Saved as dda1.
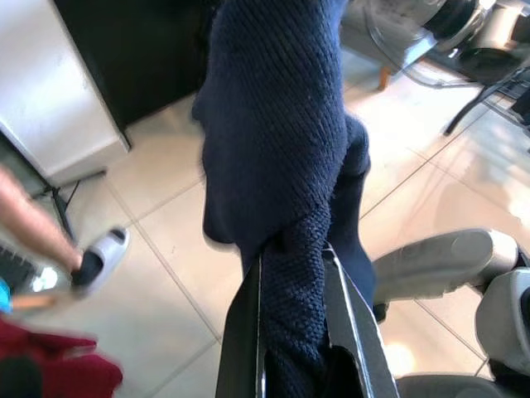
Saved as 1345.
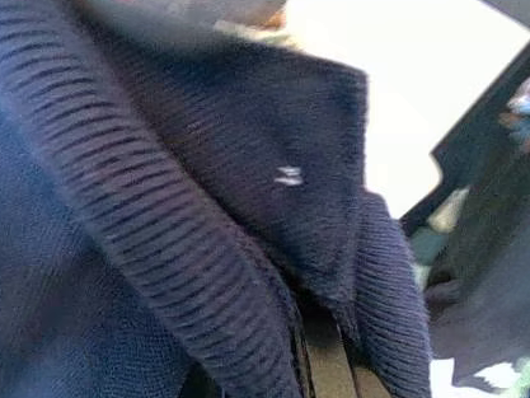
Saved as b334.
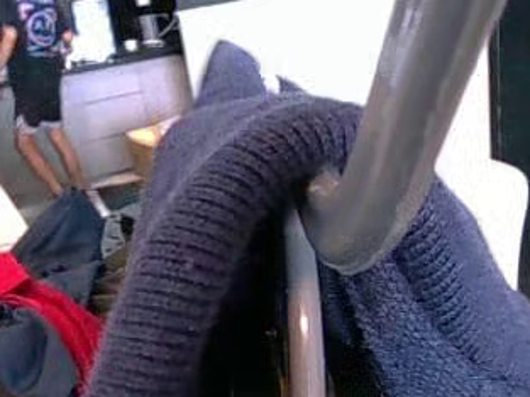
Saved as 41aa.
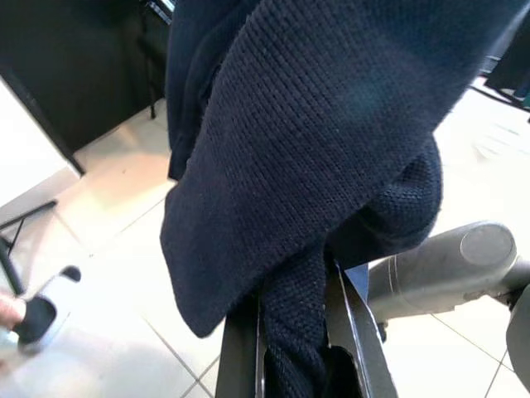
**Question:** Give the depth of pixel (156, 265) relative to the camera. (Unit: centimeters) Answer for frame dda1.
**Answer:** Roughly 104.9 centimetres.

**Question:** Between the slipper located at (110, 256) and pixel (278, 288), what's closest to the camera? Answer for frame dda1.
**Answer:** Looks like pixel (278, 288).

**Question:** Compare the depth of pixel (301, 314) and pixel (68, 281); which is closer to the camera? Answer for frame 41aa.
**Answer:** Pixel (301, 314).

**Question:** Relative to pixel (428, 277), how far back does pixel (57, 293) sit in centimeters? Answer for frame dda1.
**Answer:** I'd say 48.8 centimetres.

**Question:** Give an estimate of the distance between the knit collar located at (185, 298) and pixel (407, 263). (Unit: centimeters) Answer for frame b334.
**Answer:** Around 3.2 centimetres.

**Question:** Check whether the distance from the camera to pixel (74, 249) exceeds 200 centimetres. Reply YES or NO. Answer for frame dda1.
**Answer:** NO

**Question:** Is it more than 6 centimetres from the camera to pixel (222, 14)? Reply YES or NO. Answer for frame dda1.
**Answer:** YES

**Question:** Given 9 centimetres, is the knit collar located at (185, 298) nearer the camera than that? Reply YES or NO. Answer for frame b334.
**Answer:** YES

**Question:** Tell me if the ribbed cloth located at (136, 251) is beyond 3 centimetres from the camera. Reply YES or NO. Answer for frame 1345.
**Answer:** YES

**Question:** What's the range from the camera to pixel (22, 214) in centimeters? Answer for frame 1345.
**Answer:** The depth is 8.5 centimetres.

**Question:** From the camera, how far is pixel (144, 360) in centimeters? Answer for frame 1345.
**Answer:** Around 9.3 centimetres.

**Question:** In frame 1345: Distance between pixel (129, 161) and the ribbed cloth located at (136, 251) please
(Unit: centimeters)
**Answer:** I get 1.1 centimetres.

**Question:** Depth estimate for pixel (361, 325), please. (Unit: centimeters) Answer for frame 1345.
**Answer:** Pixel (361, 325) sits about 8.0 centimetres away.

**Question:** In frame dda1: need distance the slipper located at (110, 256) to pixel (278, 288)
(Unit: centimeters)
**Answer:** 108.9 centimetres

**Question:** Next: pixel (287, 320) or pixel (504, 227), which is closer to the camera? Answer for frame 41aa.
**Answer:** Should be pixel (287, 320).

